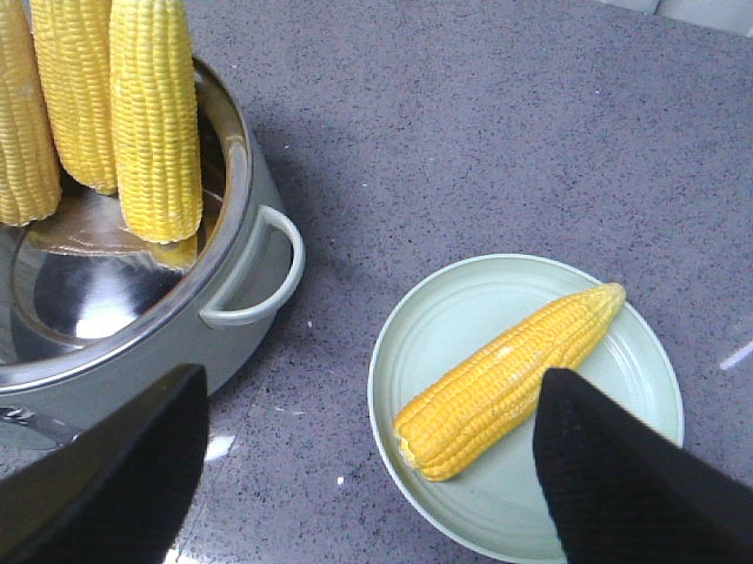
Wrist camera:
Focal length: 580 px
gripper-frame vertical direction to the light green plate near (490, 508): down
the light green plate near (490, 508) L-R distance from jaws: 7cm right
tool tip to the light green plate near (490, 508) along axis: 18cm
